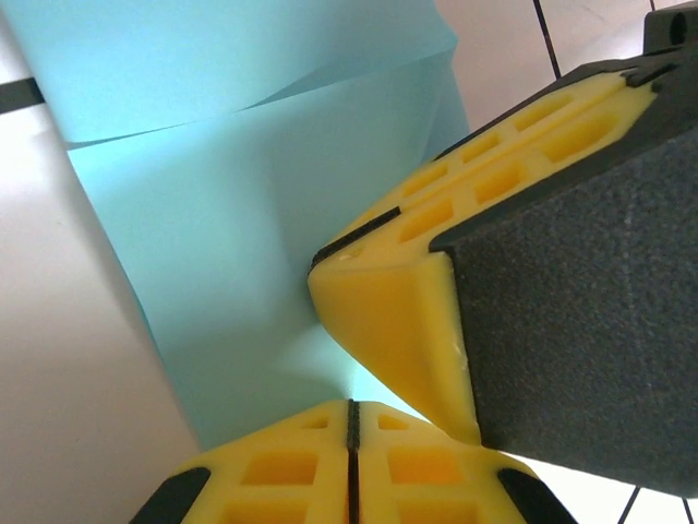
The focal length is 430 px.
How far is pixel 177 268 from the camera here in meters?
0.077

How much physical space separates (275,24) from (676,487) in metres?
0.106

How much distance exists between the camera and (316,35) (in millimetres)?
95

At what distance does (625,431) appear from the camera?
0.193 feet

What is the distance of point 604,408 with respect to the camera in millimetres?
58

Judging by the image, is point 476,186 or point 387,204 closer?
point 476,186

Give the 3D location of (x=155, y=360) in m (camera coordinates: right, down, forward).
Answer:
(-0.033, 0.017, 0.075)

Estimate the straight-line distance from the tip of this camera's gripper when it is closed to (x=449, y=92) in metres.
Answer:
0.090

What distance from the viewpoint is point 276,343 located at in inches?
3.46

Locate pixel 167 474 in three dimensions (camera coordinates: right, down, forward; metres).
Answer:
(-0.032, 0.037, 0.075)

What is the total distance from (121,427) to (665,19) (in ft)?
0.437

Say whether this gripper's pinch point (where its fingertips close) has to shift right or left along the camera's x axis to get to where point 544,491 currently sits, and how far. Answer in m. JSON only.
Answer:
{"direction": "right", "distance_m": 0.025}

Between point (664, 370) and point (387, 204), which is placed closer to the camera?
point (664, 370)

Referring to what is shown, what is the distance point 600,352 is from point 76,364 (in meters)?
0.077

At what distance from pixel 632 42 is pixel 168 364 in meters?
0.223

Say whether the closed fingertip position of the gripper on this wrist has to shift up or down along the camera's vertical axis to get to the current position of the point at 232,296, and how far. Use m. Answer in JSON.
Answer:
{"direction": "up", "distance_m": 0.028}

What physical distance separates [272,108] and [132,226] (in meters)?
0.037

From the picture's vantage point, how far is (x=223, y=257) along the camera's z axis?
8.2cm

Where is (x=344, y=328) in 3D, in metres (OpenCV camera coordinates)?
(-0.001, 0.012, 0.083)

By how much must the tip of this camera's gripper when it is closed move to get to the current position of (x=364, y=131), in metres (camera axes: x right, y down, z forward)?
(0.003, -0.066, 0.008)

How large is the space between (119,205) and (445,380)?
6.0 cm

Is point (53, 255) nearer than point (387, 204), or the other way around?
point (53, 255)

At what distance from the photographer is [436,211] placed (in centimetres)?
7.3

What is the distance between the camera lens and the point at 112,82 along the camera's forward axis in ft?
0.237

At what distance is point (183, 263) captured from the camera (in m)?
0.078
